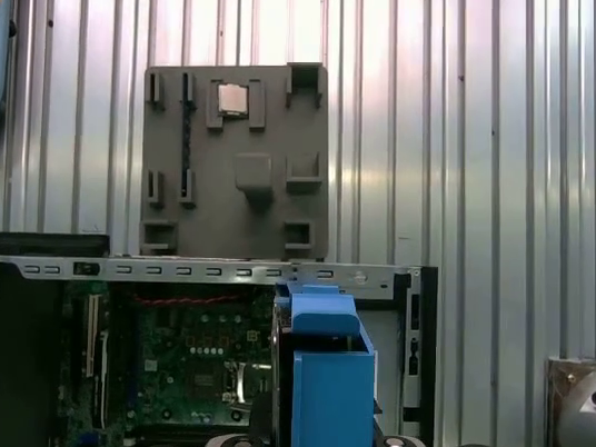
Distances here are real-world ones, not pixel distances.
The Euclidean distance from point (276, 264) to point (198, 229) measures 0.192 metres.
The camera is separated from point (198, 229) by 0.489 metres.
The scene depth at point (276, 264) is 0.323 metres.
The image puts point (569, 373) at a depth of 0.489 metres.
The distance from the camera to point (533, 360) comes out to 0.499 metres.
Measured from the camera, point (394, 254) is 0.504 metres away.
